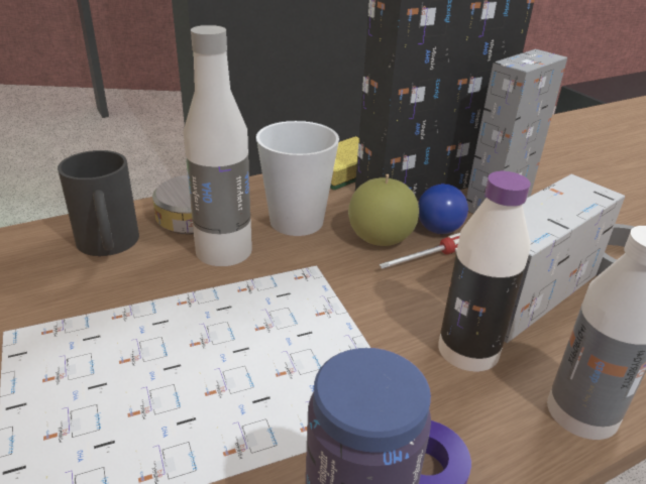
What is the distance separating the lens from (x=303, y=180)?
614mm

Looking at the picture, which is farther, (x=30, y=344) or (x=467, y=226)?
(x=30, y=344)

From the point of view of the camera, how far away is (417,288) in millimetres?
590

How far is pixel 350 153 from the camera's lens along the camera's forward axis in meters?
0.778

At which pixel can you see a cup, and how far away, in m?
[297,174], 0.608 m

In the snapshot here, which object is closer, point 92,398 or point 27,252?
point 92,398

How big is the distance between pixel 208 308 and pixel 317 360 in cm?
12.2

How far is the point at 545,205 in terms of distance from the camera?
1.782ft

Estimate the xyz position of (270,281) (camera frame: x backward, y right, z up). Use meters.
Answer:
(-0.590, -0.053, -0.040)

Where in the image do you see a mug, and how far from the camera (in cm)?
(99, 198), 56.1 cm

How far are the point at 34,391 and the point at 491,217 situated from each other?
378 millimetres

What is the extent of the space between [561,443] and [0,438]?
0.414 m

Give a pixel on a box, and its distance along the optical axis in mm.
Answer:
(515, 119), 628 mm

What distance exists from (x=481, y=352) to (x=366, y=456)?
0.227 metres

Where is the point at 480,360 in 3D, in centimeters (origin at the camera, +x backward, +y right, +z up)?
(-49.1, 13.2, -9.9)

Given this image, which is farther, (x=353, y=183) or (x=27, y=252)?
(x=353, y=183)

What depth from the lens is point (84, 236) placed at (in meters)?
0.604

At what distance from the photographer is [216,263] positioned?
1.993ft

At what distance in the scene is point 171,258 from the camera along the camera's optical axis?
24.31 inches

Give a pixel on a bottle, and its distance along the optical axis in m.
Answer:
[616, 336], 0.391 m

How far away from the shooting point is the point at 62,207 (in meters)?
2.275
